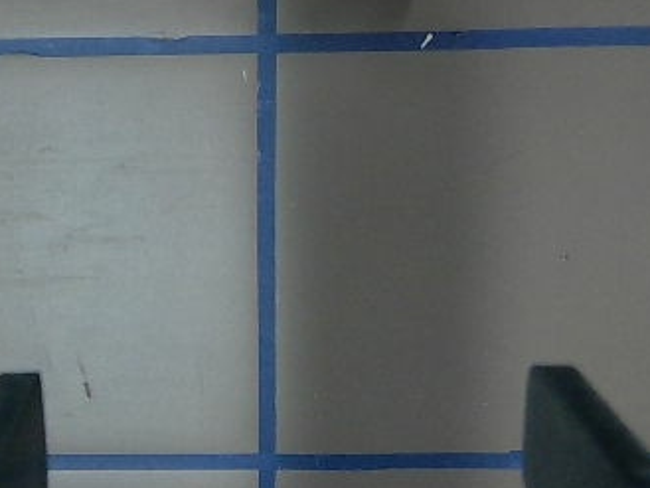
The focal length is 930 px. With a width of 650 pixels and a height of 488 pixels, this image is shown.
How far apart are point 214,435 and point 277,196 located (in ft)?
0.470

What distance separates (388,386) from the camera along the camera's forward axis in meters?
0.529

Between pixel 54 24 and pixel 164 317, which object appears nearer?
pixel 54 24

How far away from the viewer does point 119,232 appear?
494 millimetres

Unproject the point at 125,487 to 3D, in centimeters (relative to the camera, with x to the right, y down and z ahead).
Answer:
(-11.5, 14.0, 53.6)

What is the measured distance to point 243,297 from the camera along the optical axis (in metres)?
0.509

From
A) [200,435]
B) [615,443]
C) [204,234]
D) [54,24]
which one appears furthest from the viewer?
[200,435]

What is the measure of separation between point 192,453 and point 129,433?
38mm

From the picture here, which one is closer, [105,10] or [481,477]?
[105,10]

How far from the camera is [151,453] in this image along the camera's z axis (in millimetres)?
531

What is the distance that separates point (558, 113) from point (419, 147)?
0.073 meters

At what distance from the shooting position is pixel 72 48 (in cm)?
46.5

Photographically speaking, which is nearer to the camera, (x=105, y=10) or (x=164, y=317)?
(x=105, y=10)

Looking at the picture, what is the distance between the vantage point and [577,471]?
132mm

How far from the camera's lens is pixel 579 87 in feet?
1.607

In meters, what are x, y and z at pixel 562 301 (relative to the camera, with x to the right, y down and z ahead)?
(0.127, 0.030, 0.522)

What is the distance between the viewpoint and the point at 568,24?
480 mm

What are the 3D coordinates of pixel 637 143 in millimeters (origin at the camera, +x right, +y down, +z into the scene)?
(162, -53, 500)

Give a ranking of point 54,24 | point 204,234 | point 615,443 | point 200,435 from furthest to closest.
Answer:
1. point 200,435
2. point 204,234
3. point 54,24
4. point 615,443

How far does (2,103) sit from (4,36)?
0.117 feet

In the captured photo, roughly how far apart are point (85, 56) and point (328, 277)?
17.6 centimetres

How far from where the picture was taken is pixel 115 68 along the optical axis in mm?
470
